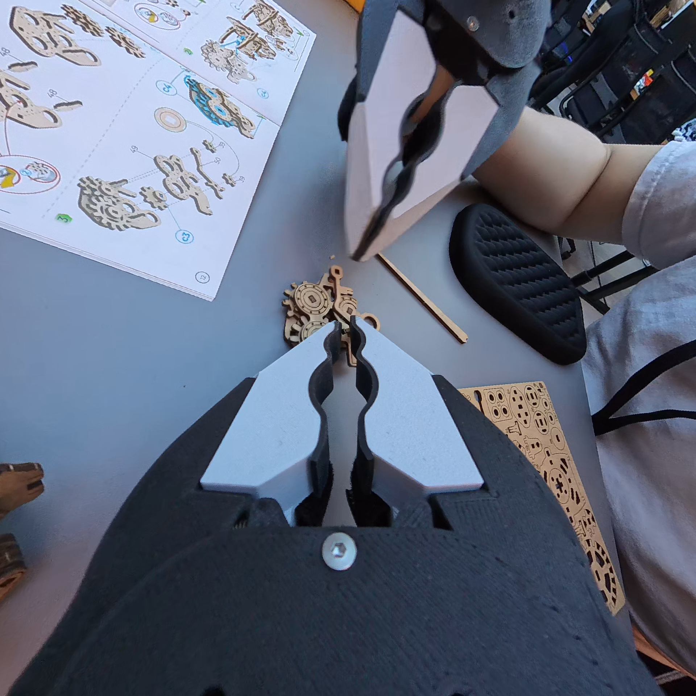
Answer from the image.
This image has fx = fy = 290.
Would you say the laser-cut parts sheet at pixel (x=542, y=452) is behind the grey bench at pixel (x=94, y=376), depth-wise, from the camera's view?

Yes

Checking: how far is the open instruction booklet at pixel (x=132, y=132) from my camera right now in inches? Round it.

Around 6 inches

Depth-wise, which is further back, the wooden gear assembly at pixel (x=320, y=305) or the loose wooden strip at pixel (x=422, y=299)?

The loose wooden strip

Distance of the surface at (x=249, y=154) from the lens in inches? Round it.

Around 7 inches

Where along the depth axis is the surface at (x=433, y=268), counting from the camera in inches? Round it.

Around 10 inches

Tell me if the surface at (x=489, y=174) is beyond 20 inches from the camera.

No

